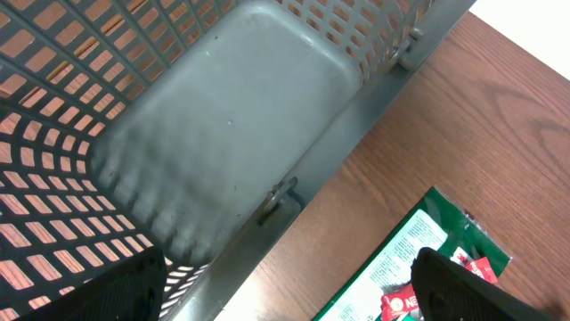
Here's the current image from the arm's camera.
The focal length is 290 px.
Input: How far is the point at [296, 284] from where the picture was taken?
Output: 386 millimeters
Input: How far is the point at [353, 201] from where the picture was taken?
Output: 409 millimeters
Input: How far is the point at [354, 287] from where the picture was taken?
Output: 377 millimeters
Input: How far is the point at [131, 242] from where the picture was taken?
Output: 361 millimeters
